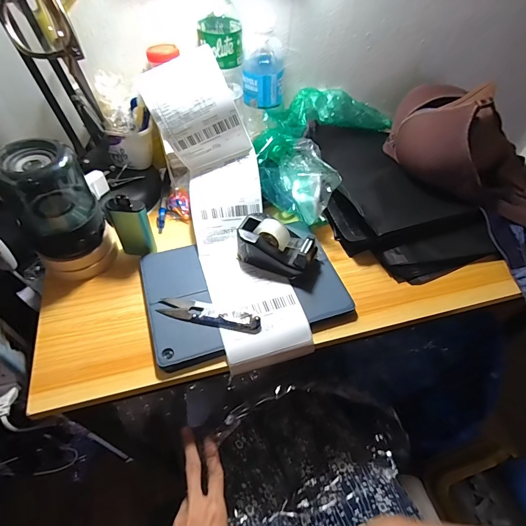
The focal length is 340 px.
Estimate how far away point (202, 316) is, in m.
0.391
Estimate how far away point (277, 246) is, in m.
0.413
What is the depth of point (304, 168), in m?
0.508
